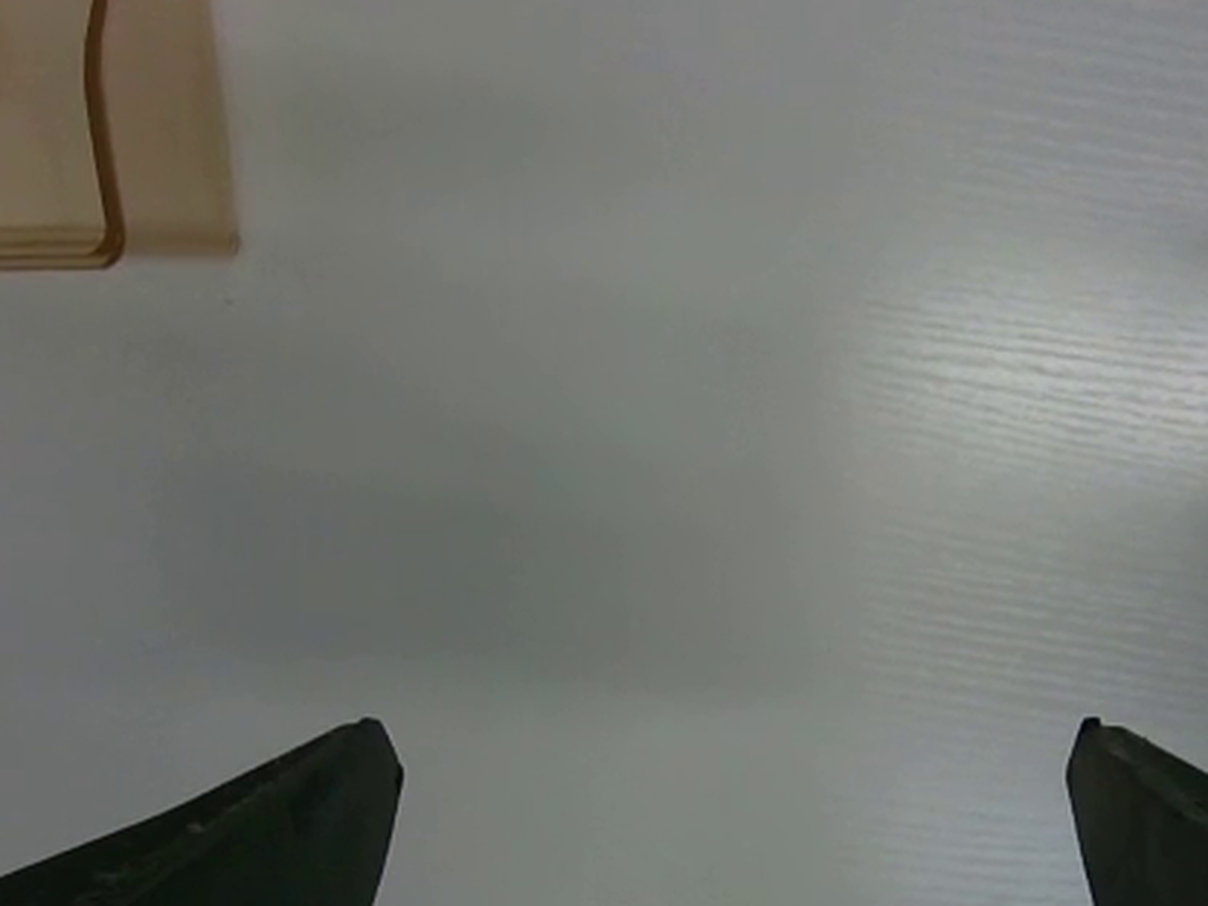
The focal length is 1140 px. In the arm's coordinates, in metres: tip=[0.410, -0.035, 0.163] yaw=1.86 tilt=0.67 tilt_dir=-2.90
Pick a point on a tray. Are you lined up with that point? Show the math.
Tray: at (13, 85)
Going straight down, the gripper lands at: (725, 562)
Offset right in the image ≈ -0.165 m
Offset up in the image ≈ 0.117 m
Image right, in the arm's axes = (cos(yaw), sin(yaw)) = (cos(1.86), sin(1.86)) = (-0.285, 0.958)
Image up, in the arm's axes = (-sin(yaw), cos(yaw)) = (-0.958, -0.285)
Move = offset right × image right + offset up × image up = -0.165 × (-0.285, 0.958) + 0.117 × (-0.958, -0.285) = (-0.065, -0.191) m
Target = tip + move = (0.410, -0.035) + (-0.065, -0.191) = (0.345, -0.226) m
Distance to move = √((-0.065)² + (-0.191)²) = 0.202 m
Lined up (within 0.02 m)? 0.202 ≥ 0.02, so no
